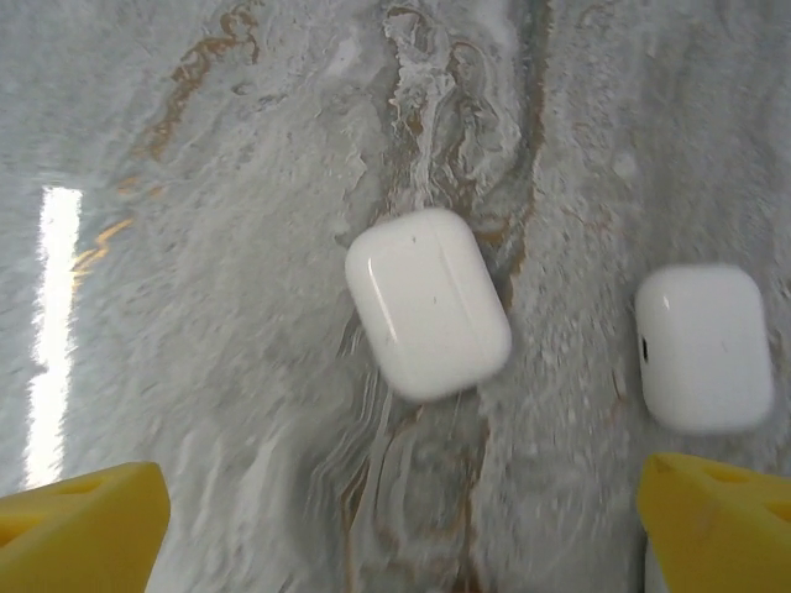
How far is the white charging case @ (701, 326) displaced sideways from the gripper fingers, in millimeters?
right by 104 millimeters
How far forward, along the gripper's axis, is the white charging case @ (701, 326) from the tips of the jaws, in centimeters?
~7.5 centimeters
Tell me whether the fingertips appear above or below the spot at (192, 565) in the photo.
above
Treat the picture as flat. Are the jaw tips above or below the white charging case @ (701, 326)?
below
